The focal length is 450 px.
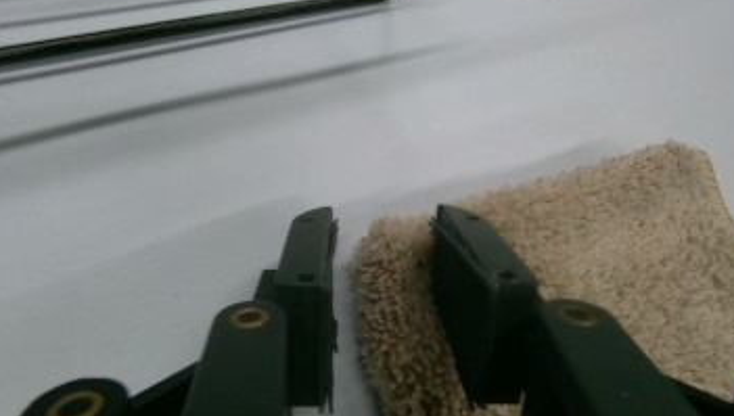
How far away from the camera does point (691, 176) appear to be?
12.6 cm

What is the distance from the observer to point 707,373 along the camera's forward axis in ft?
0.326

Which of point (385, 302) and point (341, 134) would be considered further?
point (341, 134)

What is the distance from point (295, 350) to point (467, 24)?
149mm

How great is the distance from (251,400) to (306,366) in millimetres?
20

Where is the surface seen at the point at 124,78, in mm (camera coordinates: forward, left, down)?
(119, 66, -35)

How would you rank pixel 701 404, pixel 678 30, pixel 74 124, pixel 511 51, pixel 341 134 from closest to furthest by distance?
pixel 701 404, pixel 74 124, pixel 341 134, pixel 511 51, pixel 678 30

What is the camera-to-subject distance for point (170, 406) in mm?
60

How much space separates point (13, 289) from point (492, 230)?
9.7cm

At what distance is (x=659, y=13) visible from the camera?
22.5 centimetres

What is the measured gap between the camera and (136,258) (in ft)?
0.324

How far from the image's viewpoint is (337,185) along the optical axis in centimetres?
12.5

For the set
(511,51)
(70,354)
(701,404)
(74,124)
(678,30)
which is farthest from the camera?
(678,30)

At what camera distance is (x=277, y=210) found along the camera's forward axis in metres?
0.115

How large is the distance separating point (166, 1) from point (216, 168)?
0.202ft

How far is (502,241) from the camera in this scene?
82mm

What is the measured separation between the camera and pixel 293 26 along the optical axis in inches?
5.80

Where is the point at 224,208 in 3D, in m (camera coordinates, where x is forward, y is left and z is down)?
(0.111, 0.036, 0.000)

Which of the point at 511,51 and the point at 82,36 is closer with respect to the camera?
the point at 82,36

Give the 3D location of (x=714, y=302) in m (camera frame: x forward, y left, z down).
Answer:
(0.107, -0.078, 0.021)

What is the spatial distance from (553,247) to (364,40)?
0.304ft

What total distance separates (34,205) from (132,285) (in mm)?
29

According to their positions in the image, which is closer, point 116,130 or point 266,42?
point 116,130
